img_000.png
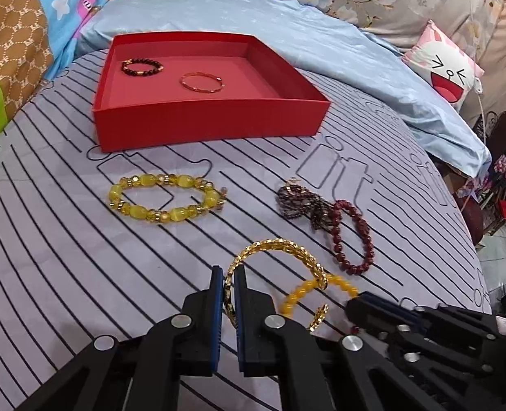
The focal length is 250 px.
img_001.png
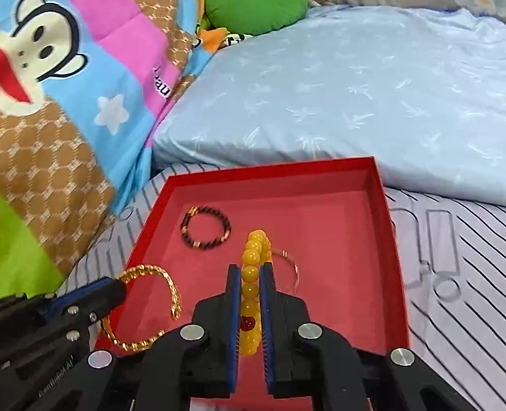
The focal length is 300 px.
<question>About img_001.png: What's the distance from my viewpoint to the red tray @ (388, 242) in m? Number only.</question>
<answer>0.235</answer>
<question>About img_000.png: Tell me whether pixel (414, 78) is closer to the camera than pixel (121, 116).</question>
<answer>No</answer>
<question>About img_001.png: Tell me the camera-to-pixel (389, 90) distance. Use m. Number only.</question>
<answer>0.410</answer>
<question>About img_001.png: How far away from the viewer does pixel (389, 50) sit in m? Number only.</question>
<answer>0.527</answer>
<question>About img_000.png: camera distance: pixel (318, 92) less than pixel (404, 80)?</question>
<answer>Yes</answer>
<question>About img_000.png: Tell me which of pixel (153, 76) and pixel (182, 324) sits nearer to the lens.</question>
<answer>pixel (182, 324)</answer>
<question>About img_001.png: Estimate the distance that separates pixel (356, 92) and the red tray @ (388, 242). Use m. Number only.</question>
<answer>0.283</answer>
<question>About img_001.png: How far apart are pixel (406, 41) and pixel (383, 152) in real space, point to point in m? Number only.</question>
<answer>0.462</answer>
